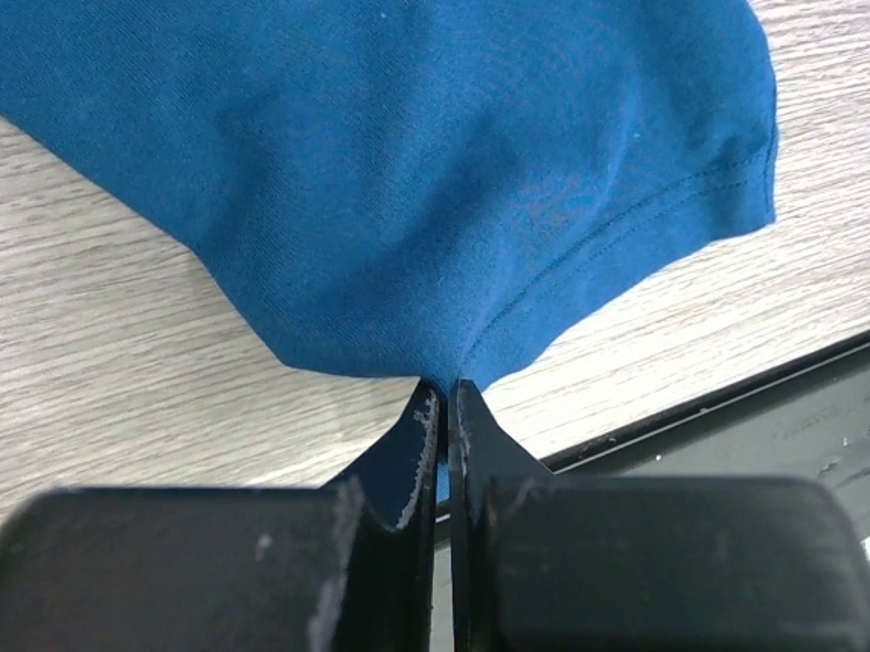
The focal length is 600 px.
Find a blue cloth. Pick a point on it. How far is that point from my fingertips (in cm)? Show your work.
Where the fingertips would meet: pixel (448, 393), depth ≈ 14.9 cm
Blue cloth: pixel (421, 156), depth ≈ 15.4 cm
Ahead = object depth - fingertip depth = 15.4 - 14.9 = 0.5 cm
Right of the fingertips ≈ -0.7 cm
Down from the fingertips ≈ -6.0 cm
Straight-line distance = √(ahead² + right² + down²) = √(0.5² + (-0.7)² + (-6.0)²) = 6.1 cm
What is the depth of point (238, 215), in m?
0.141
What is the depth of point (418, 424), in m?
0.111
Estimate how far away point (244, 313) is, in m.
0.150
